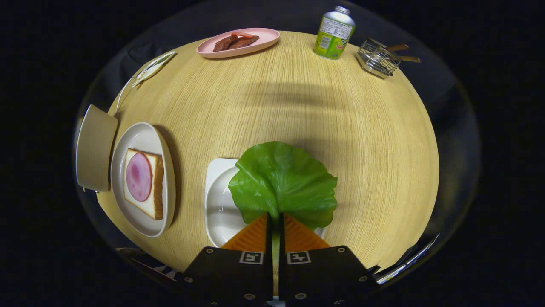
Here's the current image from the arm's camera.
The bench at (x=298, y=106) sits 17.7 centimeters from the camera.
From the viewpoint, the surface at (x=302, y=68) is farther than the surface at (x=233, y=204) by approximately 5.1 centimeters.
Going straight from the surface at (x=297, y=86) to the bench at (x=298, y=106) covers 4.6 centimeters.
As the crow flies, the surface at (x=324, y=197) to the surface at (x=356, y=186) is 5.5 centimeters.
